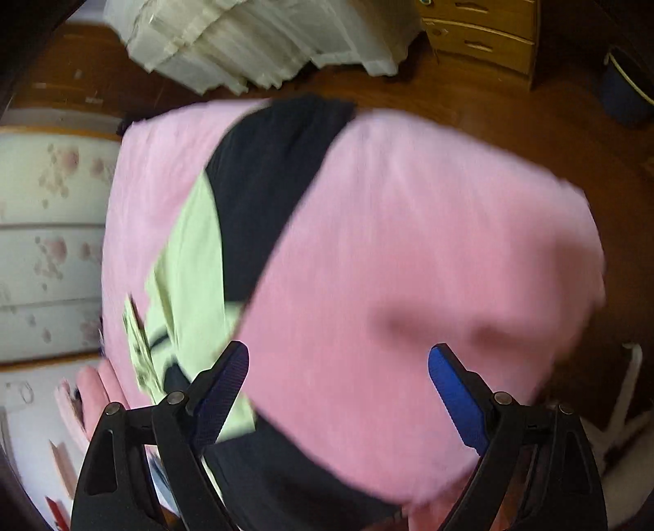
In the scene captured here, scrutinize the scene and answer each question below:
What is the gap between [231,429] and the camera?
253mm

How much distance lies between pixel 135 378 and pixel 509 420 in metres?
0.682

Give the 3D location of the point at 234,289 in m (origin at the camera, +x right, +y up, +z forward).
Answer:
(-0.101, -0.018, 0.259)

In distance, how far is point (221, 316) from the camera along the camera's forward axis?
26.8 centimetres

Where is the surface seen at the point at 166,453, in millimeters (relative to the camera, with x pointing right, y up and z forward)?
(-43, -48, 43)

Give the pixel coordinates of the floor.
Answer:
[491, 106]

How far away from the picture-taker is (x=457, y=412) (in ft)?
0.259

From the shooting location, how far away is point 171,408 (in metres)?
0.063

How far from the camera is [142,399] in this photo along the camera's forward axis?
1.366 ft

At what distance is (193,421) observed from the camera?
6.3 cm

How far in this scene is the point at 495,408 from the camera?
0.204ft

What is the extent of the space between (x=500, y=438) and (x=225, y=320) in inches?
10.74

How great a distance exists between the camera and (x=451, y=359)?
0.096 m
